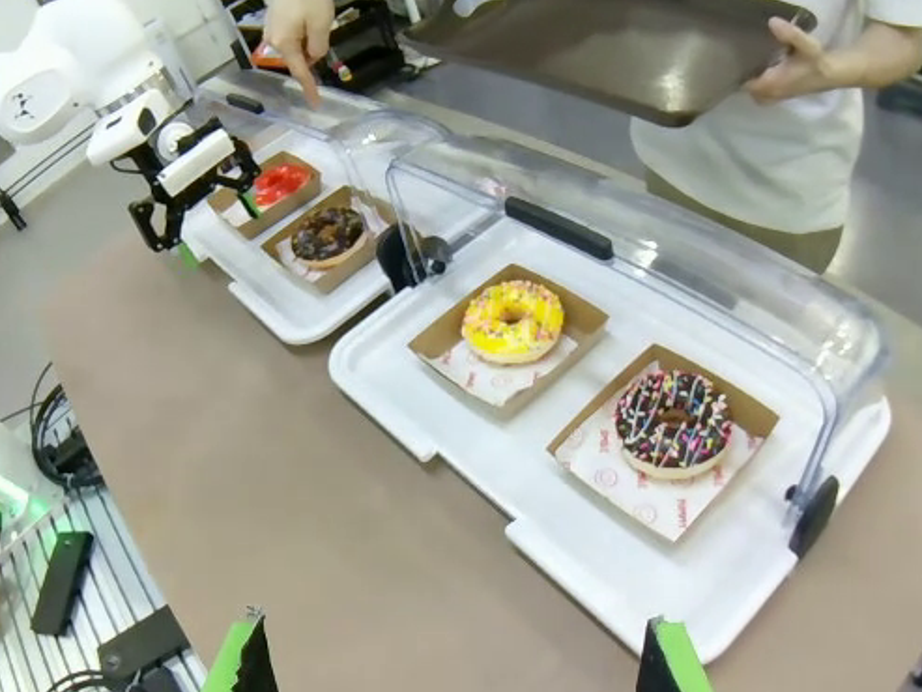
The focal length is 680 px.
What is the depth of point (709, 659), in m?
0.404
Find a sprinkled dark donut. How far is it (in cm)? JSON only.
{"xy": [328, 232], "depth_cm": 78.8}
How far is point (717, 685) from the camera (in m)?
0.414
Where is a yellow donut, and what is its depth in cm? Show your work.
Pixel: (515, 320)
Edge pixels: (464, 322), (561, 322)
Apparent span = 561 - 464 = 97 px
Real span ≈ 9.0 cm
Depth = focal length × real span / apparent span = 680 × 9.0 / 97 = 63.1 cm
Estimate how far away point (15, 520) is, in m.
0.885
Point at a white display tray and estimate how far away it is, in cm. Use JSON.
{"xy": [709, 582], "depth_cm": 44.7}
